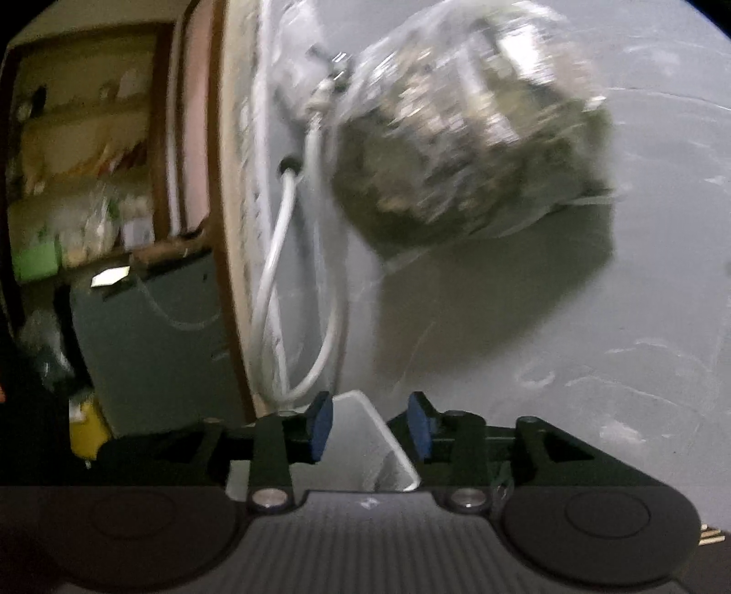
Q: From where this photo was taken, how far away is the point at x=363, y=77?
1: 33.6 cm
2: 10.4 cm
3: 15.4 cm
4: 22.8 cm
A: 4
Q: Of the two, the point at x=475, y=247 and the point at x=367, y=140, which is closest to the camera?
1: the point at x=475, y=247
2: the point at x=367, y=140
A: 2
Q: How far back from the lens is the point at x=542, y=86?
1: 17.0 cm
2: 4.6 cm
3: 32.4 cm
4: 8.9 cm
A: 1
Q: The point at x=520, y=549 closer than the point at x=228, y=372?
1: No
2: Yes
A: 2
